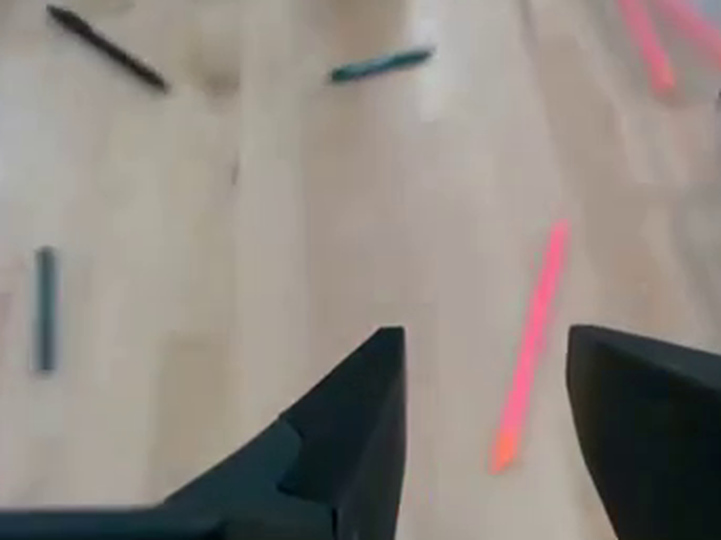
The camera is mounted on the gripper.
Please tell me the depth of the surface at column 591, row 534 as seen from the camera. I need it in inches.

14.5 inches

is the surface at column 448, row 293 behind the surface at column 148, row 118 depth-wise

no

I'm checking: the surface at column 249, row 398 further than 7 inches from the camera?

yes

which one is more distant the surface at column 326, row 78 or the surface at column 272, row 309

the surface at column 326, row 78

